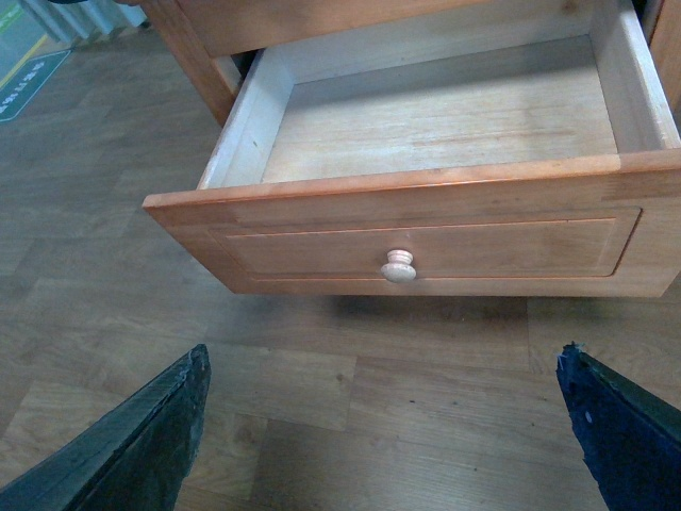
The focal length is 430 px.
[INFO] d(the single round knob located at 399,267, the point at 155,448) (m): 0.244
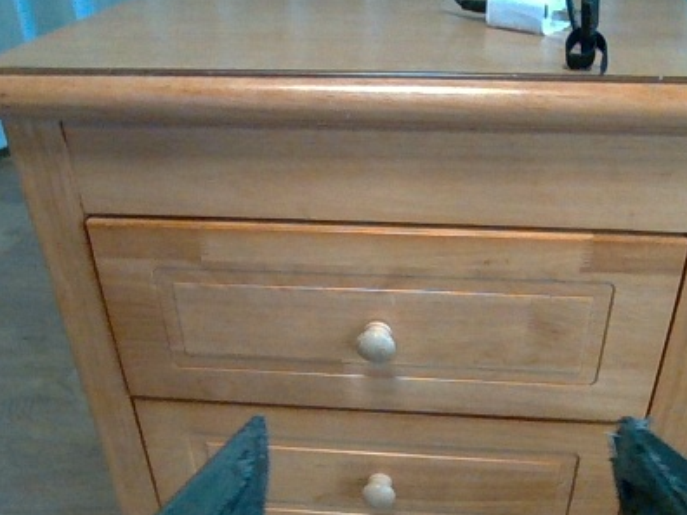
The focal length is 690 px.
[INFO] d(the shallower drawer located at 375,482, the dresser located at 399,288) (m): 0.174
